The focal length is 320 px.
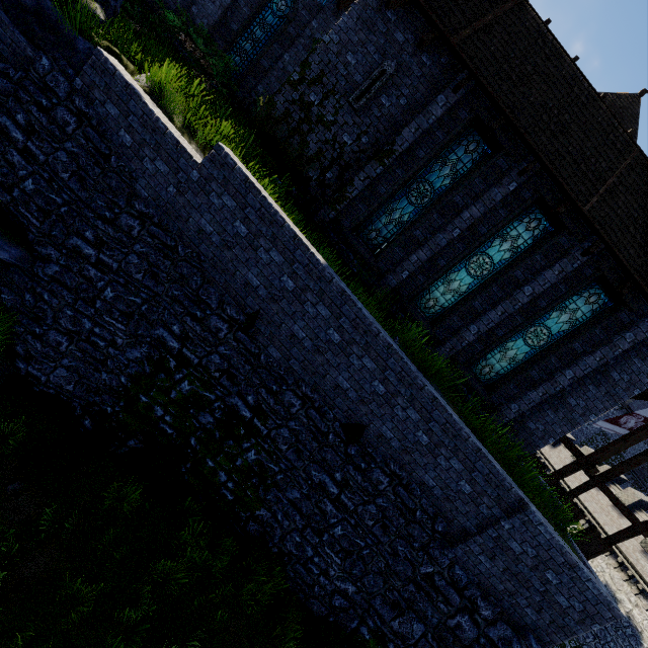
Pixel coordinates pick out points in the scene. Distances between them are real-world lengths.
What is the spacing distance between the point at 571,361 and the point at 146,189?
42.5 ft

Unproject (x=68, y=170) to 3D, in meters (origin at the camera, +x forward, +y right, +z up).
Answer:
(6.95, -5.48, 3.29)

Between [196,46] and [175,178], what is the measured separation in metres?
6.79

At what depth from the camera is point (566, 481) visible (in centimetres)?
3194

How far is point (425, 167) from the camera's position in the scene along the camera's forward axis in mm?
10094

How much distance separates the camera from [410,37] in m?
9.42

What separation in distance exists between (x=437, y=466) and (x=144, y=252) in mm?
8041

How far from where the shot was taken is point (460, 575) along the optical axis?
7.59 meters

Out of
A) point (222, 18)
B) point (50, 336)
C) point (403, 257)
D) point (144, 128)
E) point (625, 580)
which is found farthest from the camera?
point (625, 580)

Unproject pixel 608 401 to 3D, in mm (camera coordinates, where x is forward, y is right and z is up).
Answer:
(10719, 9396, -2562)

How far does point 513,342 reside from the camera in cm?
1083

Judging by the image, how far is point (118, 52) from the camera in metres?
8.07

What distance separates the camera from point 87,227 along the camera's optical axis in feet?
23.3

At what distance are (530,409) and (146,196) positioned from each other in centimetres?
1304

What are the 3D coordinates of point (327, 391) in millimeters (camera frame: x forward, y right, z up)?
(7297, 80, -1516)

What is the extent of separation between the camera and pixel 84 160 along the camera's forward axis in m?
6.89

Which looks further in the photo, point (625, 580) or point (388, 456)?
point (625, 580)

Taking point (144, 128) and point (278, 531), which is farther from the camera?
point (278, 531)

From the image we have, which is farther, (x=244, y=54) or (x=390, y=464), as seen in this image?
(x=244, y=54)

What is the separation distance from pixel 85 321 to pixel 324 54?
10099 mm

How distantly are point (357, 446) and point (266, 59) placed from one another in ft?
48.2

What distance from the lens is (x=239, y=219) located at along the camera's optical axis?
6773mm

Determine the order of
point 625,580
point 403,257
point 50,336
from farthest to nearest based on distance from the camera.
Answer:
1. point 625,580
2. point 403,257
3. point 50,336
